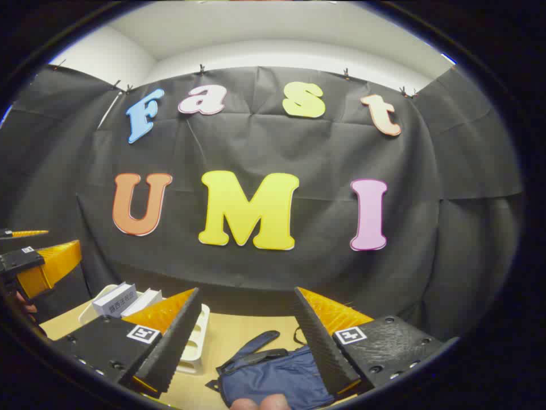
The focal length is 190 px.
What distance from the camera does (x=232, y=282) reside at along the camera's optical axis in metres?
0.62

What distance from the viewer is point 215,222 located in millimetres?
652

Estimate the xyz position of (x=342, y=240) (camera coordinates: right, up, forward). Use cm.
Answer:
(25.4, -13.7, 63.6)

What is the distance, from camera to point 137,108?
0.65m

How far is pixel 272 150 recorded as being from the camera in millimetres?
690

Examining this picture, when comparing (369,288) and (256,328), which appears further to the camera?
(369,288)

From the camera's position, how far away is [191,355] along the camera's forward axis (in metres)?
0.24

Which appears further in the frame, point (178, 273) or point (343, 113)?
point (343, 113)

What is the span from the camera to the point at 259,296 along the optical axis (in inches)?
24.28

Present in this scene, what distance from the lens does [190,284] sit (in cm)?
60.8

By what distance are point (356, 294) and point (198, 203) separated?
77.2cm

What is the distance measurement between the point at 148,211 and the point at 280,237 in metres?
0.54

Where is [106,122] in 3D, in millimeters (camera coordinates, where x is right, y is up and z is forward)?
(-801, 521, 566)

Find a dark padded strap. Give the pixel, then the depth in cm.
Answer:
(254, 344), 45.1 cm

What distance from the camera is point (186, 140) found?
2.249ft

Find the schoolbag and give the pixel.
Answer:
[277, 379]

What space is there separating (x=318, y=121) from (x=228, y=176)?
0.46 m

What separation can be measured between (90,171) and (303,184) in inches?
37.94
